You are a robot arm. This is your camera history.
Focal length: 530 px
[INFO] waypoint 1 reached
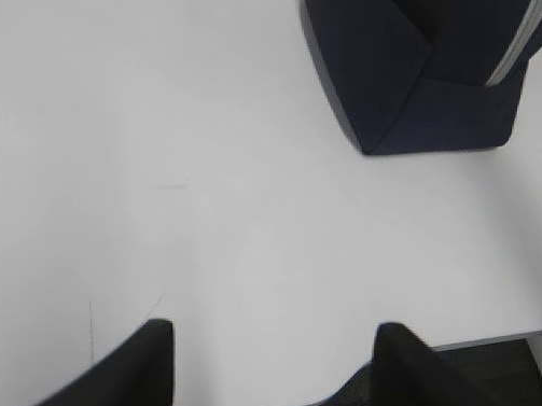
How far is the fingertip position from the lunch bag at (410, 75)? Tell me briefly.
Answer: Approximately 0.319 m.
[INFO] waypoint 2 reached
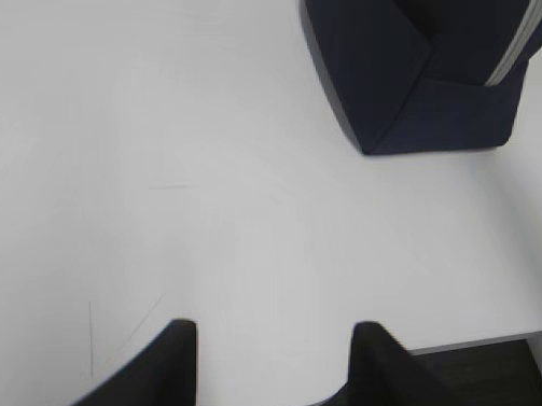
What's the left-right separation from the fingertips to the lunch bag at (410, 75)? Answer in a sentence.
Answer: My estimate is 0.097 m to the right.
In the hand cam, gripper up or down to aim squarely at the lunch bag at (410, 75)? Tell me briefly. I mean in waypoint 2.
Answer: Up, as the camera sees it.
